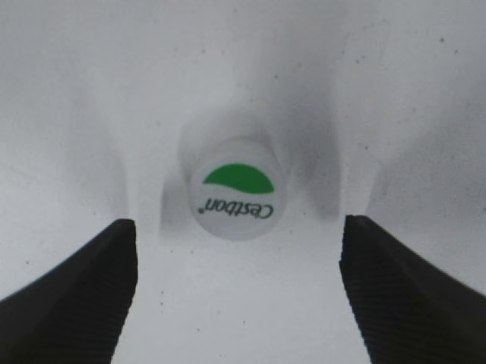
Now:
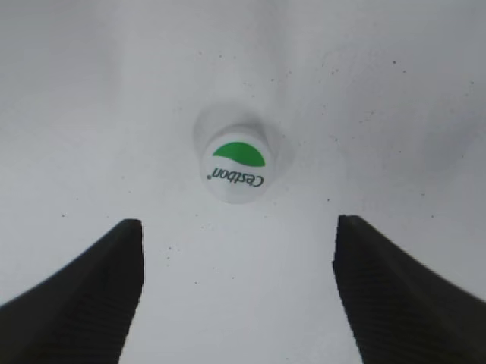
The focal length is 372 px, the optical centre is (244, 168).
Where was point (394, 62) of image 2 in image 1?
[442, 40]
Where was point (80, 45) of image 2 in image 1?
[19, 49]
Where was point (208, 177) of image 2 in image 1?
[200, 211]
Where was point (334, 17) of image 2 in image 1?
out of view
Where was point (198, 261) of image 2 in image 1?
[199, 306]
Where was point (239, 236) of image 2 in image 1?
[248, 274]
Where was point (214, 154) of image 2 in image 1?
[206, 181]
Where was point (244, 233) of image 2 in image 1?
[254, 271]
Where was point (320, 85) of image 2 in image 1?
[342, 78]
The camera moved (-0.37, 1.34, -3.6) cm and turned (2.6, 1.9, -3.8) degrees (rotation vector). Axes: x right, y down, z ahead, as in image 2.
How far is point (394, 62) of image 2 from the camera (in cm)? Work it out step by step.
Match in image 1: (442, 40)
Lens distortion: small
Without the rotation = (442, 40) rotated by (-2.6, -1.9, 3.8) degrees = (431, 73)
Parallax in x = 431 - 394 = 37 px
Pixels from centre = 431 - 244 = 187 px
Depth = (focal length × move right - pixels from centre × move ahead) / parallax = (372 × (-0.37) - 187 × (-3.6)) / 37 = (-137.64 - (-673.2)) / 37 = 535.56 / 37 = 14.5 cm
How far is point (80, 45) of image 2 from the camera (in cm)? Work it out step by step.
Match in image 1: (19, 49)
Lens distortion: small
Without the rotation = (19, 49) rotated by (-2.6, -1.9, 3.8) degrees = (13, 50)
Parallax in x = 13 - 80 = -67 px
Pixels from centre = 13 - 244 = -231 px
Depth = (focal length × move right - pixels from centre × move ahead) / parallax = (372 × (-0.37) - (-231) × (-3.6)) / (-67) = (-137.64 - 831.6) / (-67) = -969.24 / (-67) = 14.5 cm
